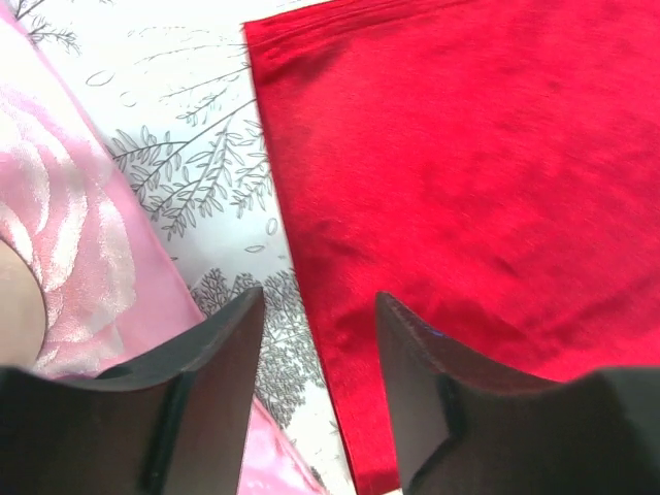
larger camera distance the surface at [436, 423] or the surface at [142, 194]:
The surface at [142, 194].
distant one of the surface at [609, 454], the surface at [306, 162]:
The surface at [306, 162].
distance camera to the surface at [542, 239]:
0.199 meters.
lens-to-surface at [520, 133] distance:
0.181 meters.
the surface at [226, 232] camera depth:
0.171 meters.
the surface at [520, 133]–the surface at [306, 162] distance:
0.098 meters.
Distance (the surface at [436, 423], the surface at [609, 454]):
0.039 meters.
